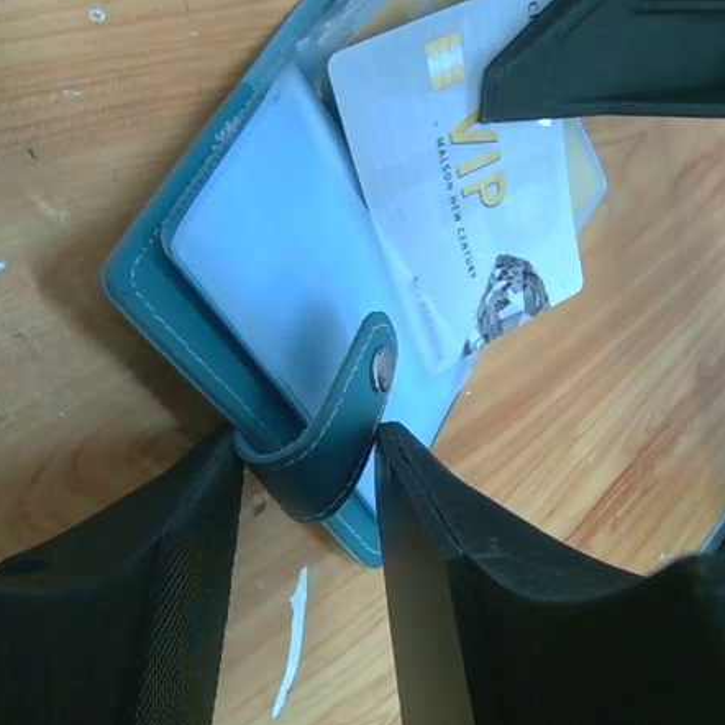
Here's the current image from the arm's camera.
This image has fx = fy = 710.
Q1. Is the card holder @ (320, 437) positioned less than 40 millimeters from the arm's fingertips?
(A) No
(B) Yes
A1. B

